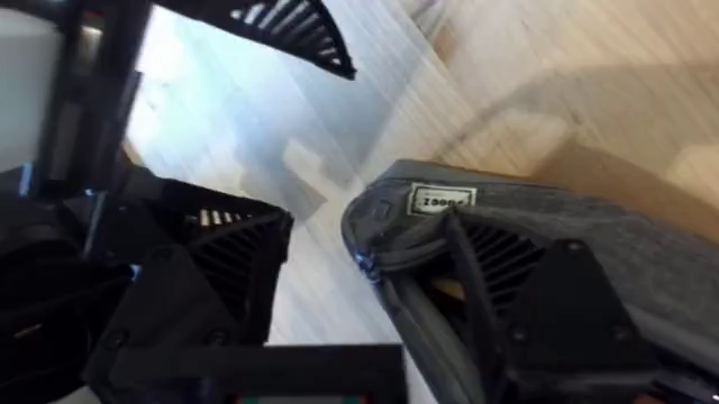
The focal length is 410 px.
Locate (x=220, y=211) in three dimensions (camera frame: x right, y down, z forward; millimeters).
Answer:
(-86, 9, 248)

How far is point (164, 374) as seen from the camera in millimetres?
100

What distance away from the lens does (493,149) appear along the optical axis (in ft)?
0.825

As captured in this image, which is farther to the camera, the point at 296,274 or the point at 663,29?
the point at 296,274

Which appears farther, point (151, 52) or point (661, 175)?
point (151, 52)

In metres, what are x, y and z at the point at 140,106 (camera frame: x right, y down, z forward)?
(-0.208, -0.084, 0.383)

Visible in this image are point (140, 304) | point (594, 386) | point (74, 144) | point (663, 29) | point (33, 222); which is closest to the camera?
point (594, 386)

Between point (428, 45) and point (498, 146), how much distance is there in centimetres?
7.7

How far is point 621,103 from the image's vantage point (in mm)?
219

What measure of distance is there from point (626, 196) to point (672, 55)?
0.245 feet

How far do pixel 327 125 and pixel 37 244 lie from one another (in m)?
0.225

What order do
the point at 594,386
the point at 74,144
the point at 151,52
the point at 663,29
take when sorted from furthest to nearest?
the point at 151,52
the point at 663,29
the point at 74,144
the point at 594,386

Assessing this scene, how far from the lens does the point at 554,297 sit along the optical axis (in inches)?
4.78

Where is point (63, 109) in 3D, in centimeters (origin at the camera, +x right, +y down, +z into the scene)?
(-12.0, -3.5, 16.4)

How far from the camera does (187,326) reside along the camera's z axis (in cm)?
11.8

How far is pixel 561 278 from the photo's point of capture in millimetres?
127

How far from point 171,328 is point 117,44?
0.113 meters

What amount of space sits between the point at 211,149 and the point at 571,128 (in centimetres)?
27.6

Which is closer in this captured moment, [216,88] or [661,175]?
[661,175]

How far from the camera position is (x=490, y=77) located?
0.804 ft

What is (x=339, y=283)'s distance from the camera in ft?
1.050

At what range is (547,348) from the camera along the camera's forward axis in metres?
0.108

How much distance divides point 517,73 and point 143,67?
0.321 m
